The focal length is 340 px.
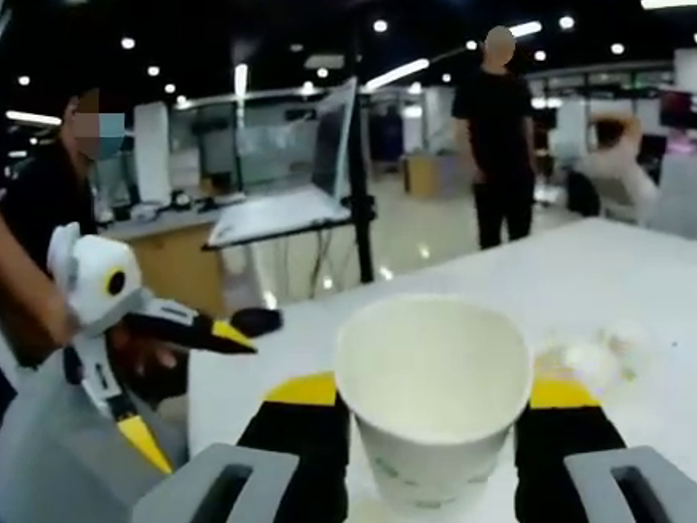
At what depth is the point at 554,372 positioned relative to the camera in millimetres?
247

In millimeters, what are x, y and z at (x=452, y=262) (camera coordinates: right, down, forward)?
(232, 3, 735)

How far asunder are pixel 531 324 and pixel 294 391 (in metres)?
0.460

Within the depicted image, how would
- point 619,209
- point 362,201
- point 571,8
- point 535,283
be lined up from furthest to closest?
point 571,8 > point 619,209 > point 362,201 > point 535,283

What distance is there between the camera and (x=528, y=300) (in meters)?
0.518

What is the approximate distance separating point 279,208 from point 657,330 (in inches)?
30.27

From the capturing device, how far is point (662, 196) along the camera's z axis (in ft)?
2.264

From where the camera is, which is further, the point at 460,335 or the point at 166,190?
the point at 166,190

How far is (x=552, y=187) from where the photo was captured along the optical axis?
427.5 centimetres

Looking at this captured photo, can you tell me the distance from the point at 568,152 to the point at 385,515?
5.189 metres

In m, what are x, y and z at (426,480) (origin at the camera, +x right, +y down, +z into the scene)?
(0.020, 0.070, 0.088)

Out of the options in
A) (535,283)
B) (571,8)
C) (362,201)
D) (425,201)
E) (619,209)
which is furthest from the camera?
(425,201)

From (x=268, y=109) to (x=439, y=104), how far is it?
3160 millimetres

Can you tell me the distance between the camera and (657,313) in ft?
1.230

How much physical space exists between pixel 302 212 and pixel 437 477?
0.614 m

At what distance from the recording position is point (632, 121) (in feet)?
4.284

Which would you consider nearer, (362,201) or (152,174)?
(362,201)

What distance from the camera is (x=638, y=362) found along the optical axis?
232 mm

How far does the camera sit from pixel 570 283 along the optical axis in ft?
1.791

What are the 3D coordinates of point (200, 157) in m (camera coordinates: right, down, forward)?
(-3.035, -1.928, 6.041)

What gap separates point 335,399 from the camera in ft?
0.314

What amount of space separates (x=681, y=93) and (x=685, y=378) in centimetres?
285.9

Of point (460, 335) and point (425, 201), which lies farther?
point (425, 201)
